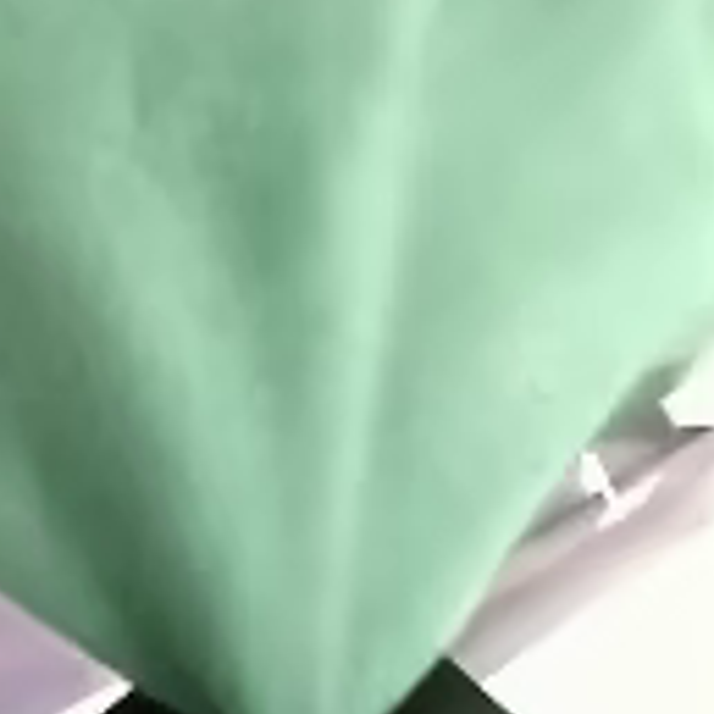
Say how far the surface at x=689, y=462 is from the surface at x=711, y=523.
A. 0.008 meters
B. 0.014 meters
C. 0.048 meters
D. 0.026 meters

D

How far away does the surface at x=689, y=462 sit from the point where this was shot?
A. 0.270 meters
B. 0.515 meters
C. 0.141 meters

B

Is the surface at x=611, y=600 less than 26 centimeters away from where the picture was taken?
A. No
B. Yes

A

